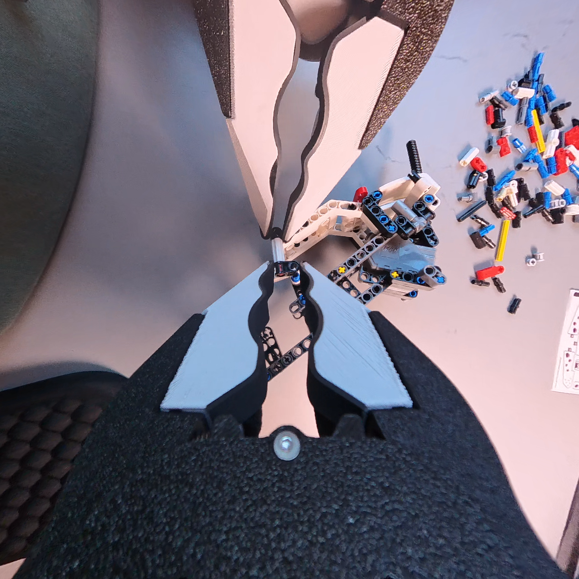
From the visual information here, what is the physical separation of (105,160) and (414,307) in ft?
0.961

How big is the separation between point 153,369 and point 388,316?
0.206 metres

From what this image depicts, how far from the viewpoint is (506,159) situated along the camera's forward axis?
234mm

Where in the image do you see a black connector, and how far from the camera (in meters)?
(285,267), 0.148 meters

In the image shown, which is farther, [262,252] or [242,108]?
[262,252]

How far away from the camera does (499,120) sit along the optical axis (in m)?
0.222

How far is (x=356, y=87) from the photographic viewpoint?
101 millimetres

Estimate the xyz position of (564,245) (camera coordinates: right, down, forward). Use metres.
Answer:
(0.278, -0.044, 0.246)

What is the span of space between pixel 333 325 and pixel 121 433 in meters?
0.068

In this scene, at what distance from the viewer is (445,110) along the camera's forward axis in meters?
0.224

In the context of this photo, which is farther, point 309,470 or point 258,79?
point 258,79

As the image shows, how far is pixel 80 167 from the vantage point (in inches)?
7.35

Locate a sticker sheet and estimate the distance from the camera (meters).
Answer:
(568, 340), 0.252 meters

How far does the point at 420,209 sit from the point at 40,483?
0.337 metres

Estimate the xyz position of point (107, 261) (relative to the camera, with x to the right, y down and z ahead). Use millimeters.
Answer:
(-147, -23, 197)

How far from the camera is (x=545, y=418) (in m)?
0.255

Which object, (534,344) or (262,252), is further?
(534,344)

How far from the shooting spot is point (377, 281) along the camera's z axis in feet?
0.552

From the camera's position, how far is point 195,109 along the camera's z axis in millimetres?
198

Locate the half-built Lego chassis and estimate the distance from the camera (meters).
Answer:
(391, 247), 0.167 meters
